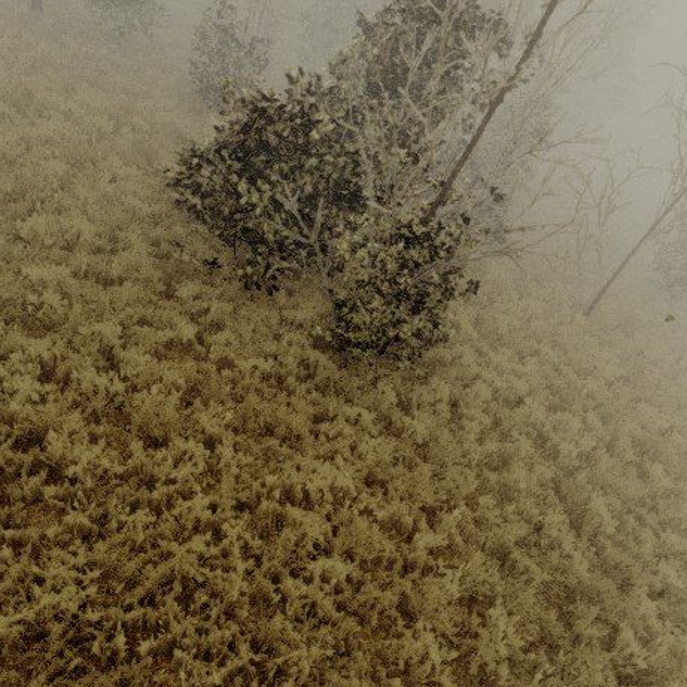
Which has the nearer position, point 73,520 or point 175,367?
point 73,520

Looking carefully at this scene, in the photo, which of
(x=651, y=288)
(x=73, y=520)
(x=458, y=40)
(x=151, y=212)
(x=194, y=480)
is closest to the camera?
(x=73, y=520)

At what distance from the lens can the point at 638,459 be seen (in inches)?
359

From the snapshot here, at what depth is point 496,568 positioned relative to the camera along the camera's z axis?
608cm

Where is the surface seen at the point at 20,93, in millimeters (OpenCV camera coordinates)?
(-8404, -6512, 12858)

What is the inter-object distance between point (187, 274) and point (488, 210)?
12866 millimetres

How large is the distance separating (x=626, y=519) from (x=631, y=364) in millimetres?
5809

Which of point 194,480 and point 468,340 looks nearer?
point 194,480

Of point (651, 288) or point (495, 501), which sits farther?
point (651, 288)

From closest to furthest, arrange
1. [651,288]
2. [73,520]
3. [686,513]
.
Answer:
[73,520] < [686,513] < [651,288]

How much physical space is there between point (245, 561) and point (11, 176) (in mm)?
8314

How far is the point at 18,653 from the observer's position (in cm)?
376

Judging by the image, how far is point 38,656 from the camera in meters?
4.12

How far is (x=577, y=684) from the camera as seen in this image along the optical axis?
5251mm

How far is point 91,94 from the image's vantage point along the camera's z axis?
14.0m

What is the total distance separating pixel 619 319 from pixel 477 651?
1323cm

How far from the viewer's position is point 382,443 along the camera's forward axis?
6.79m

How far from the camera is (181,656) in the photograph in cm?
434

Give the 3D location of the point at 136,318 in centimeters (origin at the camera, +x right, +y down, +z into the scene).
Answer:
(-328, -39, 771)

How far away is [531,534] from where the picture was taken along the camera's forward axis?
6.74m

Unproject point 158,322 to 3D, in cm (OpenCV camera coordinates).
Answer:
(-289, -32, 761)

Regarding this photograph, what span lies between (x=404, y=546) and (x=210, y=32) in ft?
58.2
